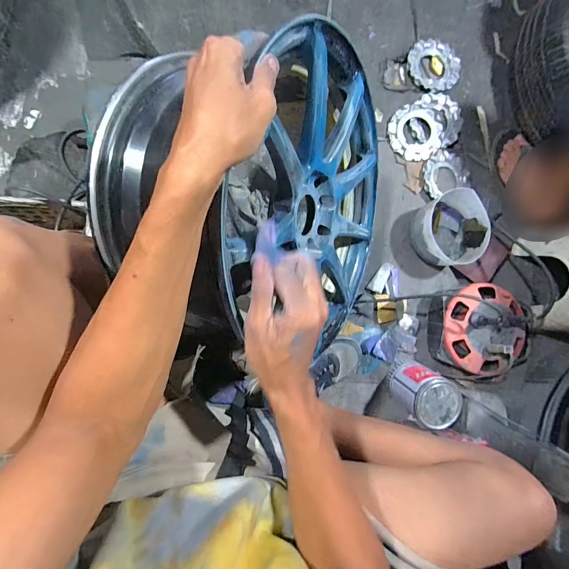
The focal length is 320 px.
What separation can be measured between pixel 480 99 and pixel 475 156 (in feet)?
0.525

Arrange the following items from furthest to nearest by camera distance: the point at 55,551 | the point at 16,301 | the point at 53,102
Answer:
the point at 53,102, the point at 16,301, the point at 55,551

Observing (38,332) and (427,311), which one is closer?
(38,332)

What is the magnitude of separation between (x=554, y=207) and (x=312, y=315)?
737 millimetres

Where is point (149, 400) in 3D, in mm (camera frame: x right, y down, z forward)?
(-115, 98, 272)

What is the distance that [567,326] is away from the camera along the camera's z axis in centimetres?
69.3

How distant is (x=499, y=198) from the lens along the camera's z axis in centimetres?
79.7

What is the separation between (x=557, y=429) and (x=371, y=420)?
55.8 centimetres

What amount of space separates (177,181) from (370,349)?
2.064 ft

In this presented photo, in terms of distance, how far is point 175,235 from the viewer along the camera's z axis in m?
0.226

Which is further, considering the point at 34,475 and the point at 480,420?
the point at 480,420

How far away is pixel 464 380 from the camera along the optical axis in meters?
0.754

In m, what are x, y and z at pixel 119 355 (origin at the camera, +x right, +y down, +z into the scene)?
(-0.124, 0.054, 0.241)

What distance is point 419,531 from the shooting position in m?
0.430

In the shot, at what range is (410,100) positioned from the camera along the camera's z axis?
2.578 ft

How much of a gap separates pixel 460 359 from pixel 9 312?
75.9cm

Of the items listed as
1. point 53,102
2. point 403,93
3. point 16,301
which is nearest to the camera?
point 16,301

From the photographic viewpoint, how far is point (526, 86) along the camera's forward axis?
2.509 ft

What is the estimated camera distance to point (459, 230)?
755mm

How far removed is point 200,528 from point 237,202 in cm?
57.8

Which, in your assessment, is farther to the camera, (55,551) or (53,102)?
(53,102)

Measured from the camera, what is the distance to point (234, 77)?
0.729 ft

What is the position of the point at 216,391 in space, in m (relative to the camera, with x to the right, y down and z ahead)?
(-0.146, 0.230, 0.693)
